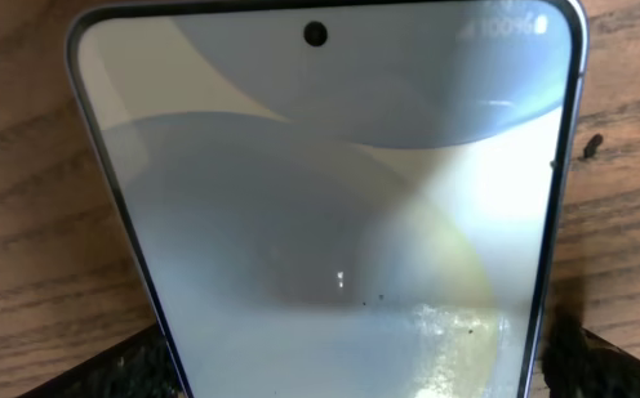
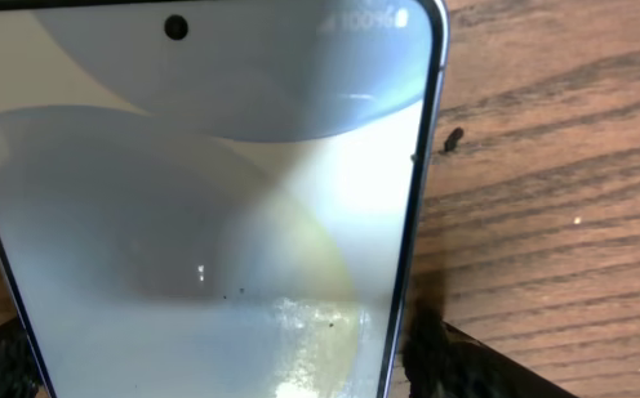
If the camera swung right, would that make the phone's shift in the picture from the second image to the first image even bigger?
no
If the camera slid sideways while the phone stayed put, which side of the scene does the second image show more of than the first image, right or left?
right
